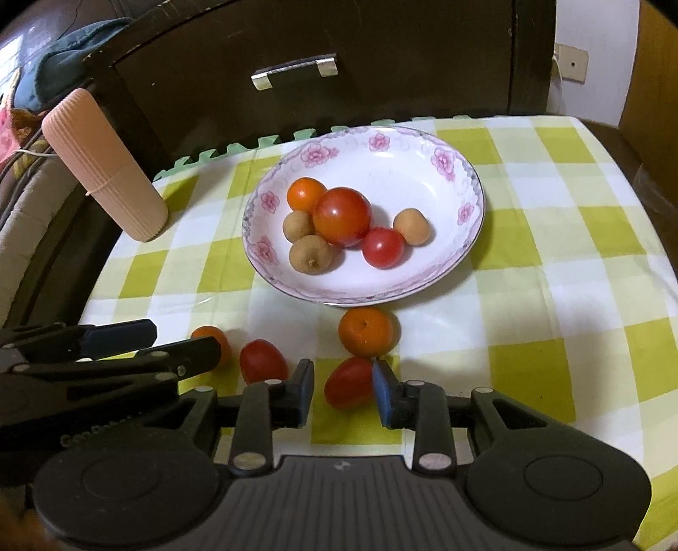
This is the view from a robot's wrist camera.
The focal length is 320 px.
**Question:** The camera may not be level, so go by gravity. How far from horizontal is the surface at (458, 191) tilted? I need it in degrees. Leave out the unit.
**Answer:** 48

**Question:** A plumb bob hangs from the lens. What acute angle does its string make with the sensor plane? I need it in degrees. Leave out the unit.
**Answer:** 57

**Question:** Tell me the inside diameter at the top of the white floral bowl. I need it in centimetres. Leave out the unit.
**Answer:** 18

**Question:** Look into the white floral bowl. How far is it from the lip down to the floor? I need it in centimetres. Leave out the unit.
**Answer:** 3

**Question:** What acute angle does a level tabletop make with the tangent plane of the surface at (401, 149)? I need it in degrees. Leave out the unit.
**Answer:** 45

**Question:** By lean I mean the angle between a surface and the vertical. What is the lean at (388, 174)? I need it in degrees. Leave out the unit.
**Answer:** 82

